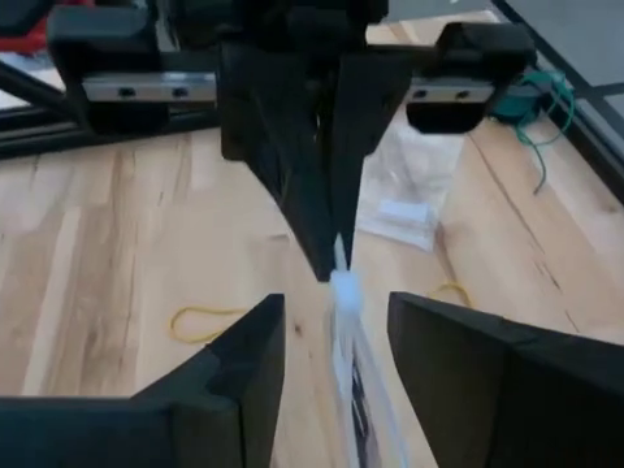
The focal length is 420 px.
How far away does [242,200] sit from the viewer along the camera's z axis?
1.383 ft

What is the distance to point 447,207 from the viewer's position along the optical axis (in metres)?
0.41

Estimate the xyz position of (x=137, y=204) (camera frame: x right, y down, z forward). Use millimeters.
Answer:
(-179, -30, 422)

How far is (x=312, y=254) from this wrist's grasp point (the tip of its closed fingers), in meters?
0.04

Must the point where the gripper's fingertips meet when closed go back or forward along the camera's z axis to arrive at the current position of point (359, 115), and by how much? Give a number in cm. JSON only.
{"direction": "forward", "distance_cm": 4.3}

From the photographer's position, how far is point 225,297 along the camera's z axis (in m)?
0.36

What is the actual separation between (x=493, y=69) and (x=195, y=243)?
0.953ft

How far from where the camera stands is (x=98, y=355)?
0.33 meters

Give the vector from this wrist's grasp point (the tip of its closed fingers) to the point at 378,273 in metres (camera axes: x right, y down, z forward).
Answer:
(0.051, 0.015, 0.256)

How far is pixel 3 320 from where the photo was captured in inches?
13.62

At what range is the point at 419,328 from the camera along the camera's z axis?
86 millimetres

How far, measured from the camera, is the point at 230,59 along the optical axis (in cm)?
14.2

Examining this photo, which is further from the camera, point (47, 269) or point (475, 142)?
point (475, 142)

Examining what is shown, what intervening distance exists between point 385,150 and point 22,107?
43.2 centimetres

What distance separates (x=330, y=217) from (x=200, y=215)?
29.2 centimetres

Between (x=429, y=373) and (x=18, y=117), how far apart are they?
1.871ft

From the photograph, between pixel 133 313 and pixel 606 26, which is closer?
pixel 133 313

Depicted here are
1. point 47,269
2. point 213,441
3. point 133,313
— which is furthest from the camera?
point 47,269

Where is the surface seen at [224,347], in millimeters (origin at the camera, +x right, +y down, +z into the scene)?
(-16, 20, 75)

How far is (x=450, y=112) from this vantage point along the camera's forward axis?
212 mm

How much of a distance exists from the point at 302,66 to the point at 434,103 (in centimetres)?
9.1

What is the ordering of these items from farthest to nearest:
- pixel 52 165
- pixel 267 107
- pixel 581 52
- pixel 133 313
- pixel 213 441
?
1. pixel 581 52
2. pixel 52 165
3. pixel 133 313
4. pixel 267 107
5. pixel 213 441

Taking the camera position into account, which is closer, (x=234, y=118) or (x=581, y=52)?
(x=234, y=118)

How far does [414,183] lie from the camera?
16.80 inches

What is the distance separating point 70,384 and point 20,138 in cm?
31.1

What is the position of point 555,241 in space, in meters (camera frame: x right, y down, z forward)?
(0.218, 0.006, 0.382)

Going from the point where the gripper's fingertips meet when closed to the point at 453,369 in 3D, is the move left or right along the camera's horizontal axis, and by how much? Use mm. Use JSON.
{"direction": "right", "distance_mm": 17}
